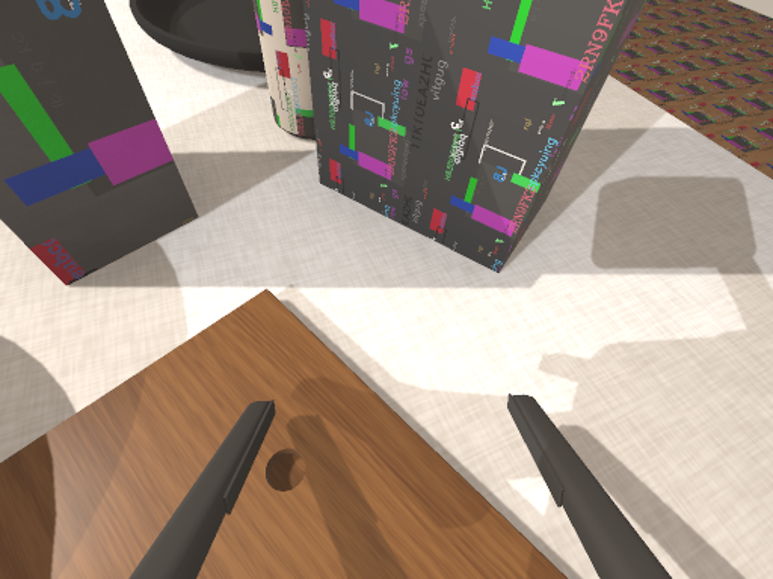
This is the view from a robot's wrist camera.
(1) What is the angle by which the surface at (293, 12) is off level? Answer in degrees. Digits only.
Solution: 90
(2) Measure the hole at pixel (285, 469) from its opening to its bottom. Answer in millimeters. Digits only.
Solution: 7
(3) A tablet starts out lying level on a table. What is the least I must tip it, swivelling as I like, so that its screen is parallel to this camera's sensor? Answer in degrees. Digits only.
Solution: 37
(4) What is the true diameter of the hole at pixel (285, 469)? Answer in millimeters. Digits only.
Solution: 12
